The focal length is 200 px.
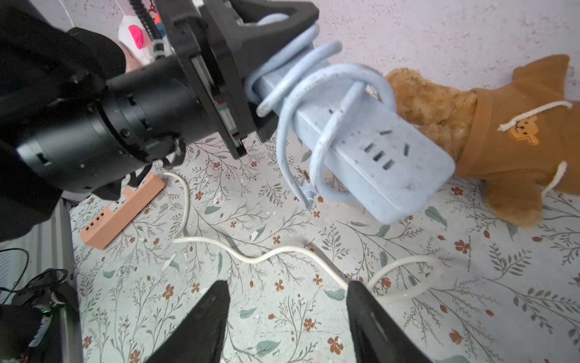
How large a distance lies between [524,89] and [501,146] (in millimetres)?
83

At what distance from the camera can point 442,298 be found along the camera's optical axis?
0.243m

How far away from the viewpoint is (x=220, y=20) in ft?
0.396

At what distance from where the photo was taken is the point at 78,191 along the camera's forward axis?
126 mm

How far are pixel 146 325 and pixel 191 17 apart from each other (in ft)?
1.234

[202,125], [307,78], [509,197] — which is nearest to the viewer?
[307,78]

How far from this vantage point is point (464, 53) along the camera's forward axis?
1.204 ft

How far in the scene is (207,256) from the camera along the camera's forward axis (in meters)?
0.340

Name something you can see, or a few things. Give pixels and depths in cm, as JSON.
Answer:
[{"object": "light blue power strip", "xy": [377, 150], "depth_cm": 10.9}, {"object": "orange power strip", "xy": [121, 210], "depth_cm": 40.0}]

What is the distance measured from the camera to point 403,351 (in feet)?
0.190

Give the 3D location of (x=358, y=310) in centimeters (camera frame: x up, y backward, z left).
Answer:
(-5.0, -8.3, -2.9)

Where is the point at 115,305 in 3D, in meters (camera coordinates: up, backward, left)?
(-0.193, -0.327, 0.278)

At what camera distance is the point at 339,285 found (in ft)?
0.902

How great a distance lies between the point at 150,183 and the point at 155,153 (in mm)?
359

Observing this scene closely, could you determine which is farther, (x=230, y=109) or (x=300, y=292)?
(x=300, y=292)

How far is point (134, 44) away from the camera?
40.0 cm

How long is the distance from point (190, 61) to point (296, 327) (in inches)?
11.30

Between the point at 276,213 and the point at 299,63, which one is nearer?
the point at 299,63
